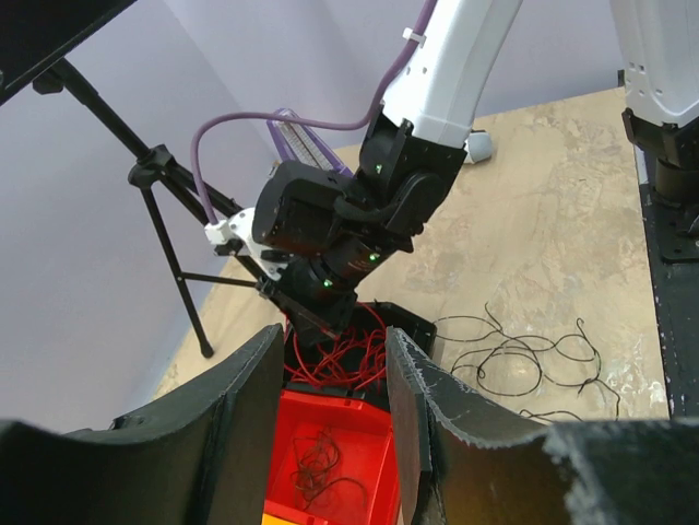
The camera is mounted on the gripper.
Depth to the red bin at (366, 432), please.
488 mm.

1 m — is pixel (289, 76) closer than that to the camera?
Yes.

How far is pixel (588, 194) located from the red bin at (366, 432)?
423 mm.

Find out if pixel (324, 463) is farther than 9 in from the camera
Yes.

